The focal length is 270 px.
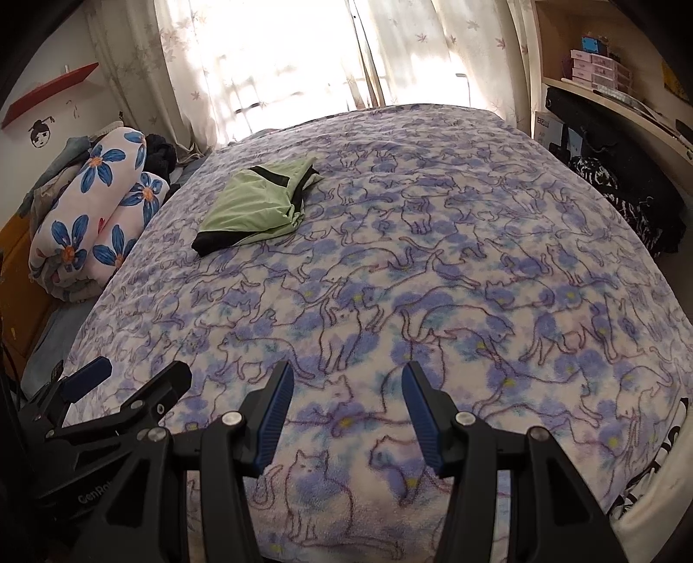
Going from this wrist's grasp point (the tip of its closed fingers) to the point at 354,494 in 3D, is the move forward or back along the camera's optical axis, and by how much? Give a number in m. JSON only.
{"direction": "forward", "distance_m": 0.060}

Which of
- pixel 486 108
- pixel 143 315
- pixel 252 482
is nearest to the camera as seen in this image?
pixel 252 482

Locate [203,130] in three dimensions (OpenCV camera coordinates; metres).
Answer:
(-0.822, -0.958, 1.123)

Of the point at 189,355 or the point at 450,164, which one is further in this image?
the point at 450,164

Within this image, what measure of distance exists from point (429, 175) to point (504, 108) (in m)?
0.912

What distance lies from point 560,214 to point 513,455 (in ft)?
1.795

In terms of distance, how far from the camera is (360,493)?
0.189m

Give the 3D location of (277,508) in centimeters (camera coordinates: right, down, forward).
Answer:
(-6.6, 19.7, 18.4)

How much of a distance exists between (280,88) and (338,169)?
932mm

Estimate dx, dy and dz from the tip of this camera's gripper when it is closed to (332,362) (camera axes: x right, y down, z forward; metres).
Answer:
(-0.019, 0.038, 0.176)

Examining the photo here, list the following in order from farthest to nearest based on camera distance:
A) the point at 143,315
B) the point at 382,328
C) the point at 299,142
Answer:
the point at 299,142
the point at 143,315
the point at 382,328

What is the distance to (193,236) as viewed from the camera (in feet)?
2.037

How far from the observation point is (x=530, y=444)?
61mm

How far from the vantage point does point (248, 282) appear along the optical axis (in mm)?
438

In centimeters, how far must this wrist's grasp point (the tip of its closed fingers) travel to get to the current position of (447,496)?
16.5

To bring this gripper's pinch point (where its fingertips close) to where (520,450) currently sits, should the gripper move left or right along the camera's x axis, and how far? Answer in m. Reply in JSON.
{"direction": "right", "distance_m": 0.056}

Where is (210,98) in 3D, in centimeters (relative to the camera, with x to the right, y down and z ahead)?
(-75.7, -110.5, 100.4)

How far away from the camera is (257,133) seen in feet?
3.977

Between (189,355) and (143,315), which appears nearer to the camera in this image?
(189,355)

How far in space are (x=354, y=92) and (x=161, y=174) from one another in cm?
104.4

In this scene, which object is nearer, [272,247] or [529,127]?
[272,247]

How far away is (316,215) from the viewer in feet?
1.742

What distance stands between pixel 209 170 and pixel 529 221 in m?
1.187

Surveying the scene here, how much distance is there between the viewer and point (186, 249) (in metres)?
0.586

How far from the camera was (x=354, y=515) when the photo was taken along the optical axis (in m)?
0.174

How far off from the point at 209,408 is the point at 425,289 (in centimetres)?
33.0

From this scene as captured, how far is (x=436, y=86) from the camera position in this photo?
98.4 centimetres
